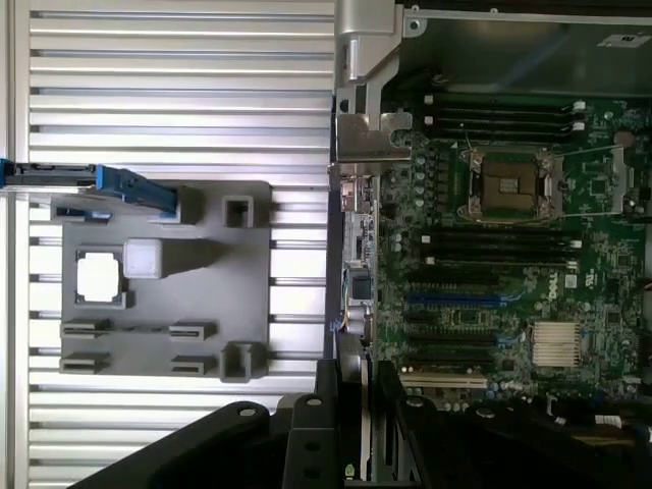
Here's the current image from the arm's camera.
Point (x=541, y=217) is 21 mm above the work surface.
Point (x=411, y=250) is 18 mm above the work surface.
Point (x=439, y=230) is 20 mm above the work surface.
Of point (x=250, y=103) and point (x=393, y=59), point (x=393, y=59) is higher.
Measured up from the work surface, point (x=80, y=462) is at 0 mm.
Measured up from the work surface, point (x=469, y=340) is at 19 mm.
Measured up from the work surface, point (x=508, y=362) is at 18 mm.
